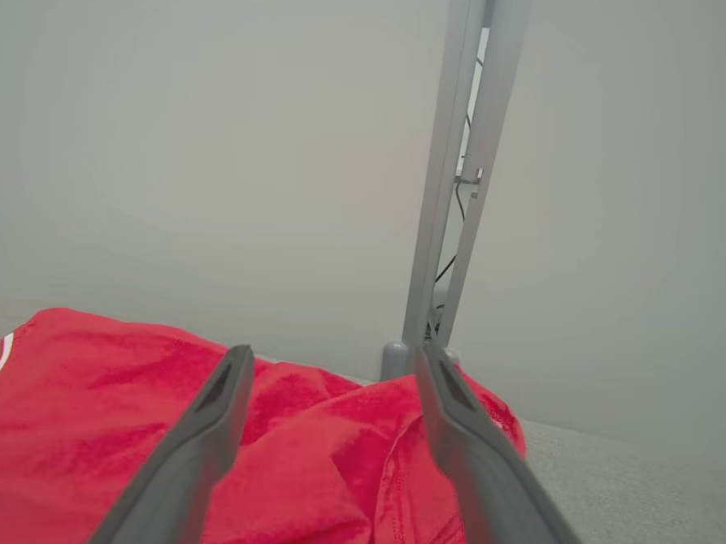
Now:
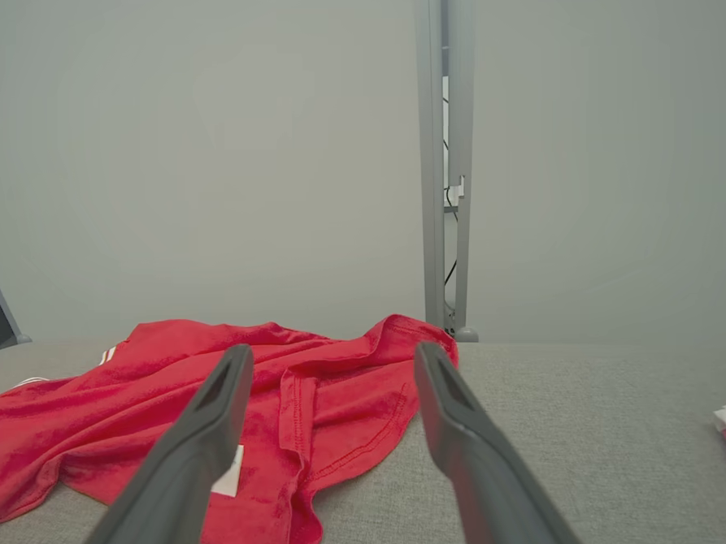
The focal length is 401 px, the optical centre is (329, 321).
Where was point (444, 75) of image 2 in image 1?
[484, 27]
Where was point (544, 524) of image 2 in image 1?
on the gripper
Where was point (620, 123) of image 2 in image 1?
[703, 142]
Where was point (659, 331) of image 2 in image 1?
[670, 401]
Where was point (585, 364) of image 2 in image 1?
[576, 502]
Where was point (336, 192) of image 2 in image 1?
[319, 159]
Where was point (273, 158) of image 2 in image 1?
[244, 99]
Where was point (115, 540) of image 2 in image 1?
on the gripper
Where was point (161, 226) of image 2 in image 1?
[103, 161]
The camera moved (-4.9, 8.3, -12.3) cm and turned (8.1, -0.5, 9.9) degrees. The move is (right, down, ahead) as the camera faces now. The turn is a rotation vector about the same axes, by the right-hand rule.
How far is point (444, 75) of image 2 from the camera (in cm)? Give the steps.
Match in image 1: (484, 27)
Lens distortion: too large to triangulate
Depth by eye ≈ 56.5 cm
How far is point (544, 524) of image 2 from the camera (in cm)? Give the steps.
Match in image 1: it moves with the camera, so can't triangulate
Depth by eye ≈ 5.9 cm
